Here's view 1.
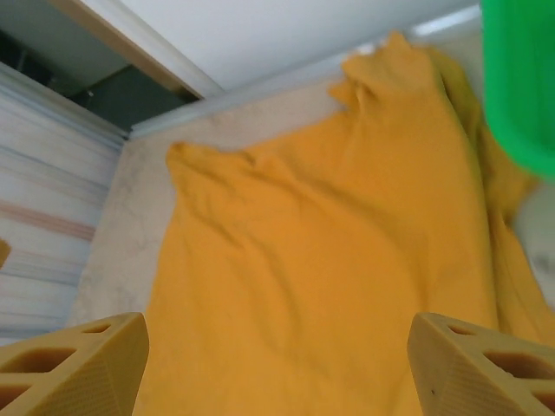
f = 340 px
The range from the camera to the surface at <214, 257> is 49 cm.
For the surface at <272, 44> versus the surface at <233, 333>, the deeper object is the surface at <272, 44>.
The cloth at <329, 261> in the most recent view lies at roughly 39 cm from the camera.
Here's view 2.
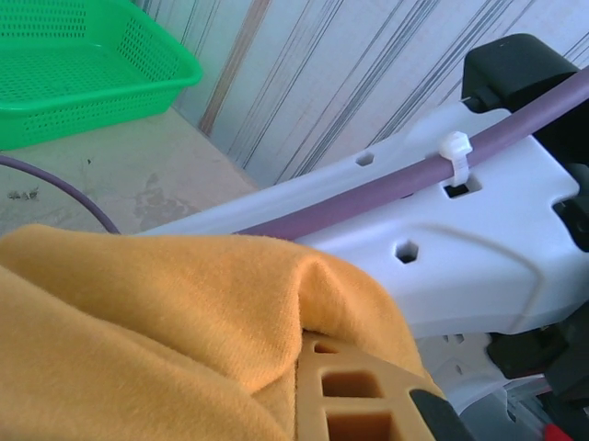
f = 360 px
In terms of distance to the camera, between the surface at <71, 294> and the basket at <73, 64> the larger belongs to the basket at <73, 64>.
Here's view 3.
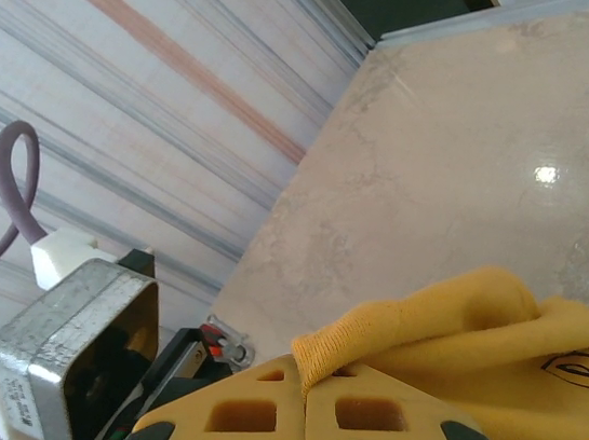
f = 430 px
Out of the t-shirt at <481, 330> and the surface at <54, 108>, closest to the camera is the t-shirt at <481, 330>.
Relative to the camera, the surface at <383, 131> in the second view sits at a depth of 58 cm.
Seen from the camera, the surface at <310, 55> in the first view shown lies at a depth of 59 cm.
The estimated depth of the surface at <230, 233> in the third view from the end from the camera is 49 cm.
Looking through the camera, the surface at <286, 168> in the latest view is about 82 cm away.
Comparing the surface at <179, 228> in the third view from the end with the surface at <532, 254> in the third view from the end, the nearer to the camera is the surface at <532, 254> in the third view from the end.
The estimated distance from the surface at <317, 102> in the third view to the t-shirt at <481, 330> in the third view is 75 cm.
